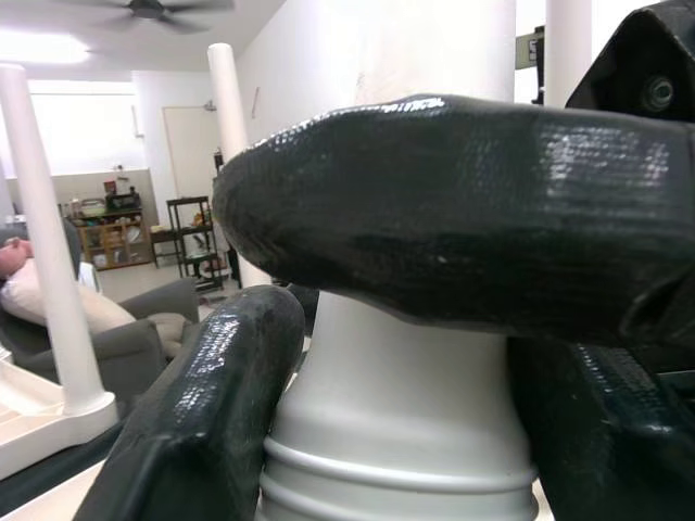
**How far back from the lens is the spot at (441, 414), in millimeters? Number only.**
66

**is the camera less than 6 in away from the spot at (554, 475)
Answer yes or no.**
Yes.

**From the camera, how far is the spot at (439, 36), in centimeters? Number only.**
7.0

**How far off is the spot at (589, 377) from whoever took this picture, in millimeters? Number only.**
60

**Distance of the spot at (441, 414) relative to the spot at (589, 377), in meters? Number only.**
0.021

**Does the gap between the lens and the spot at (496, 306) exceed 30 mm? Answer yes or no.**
Yes.

